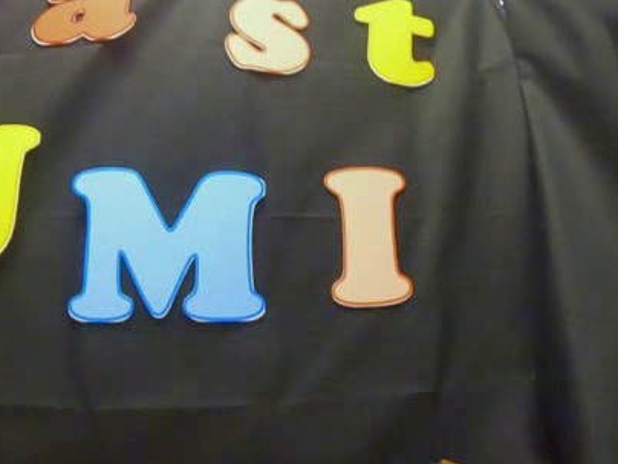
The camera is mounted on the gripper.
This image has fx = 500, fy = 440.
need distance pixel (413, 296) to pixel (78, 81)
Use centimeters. about 87.1 cm
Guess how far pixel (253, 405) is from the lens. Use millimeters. about 864 mm
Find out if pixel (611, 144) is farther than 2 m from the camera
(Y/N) N
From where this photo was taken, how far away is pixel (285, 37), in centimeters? about 105.2 cm
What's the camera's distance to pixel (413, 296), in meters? about 0.972 m
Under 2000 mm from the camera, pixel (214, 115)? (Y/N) Y
